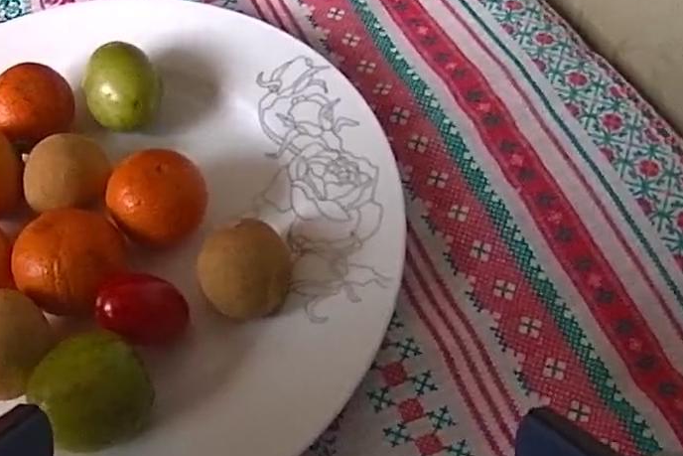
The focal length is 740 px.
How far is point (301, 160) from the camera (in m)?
0.235
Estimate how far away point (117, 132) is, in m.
0.245
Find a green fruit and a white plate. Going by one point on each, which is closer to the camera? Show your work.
Green fruit: at (91, 385), depth ≈ 17.3 cm
White plate: at (290, 148), depth ≈ 23.9 cm
Compare the depths: 17.3 < 23.9
Closer to the camera: green fruit
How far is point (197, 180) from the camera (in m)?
0.214
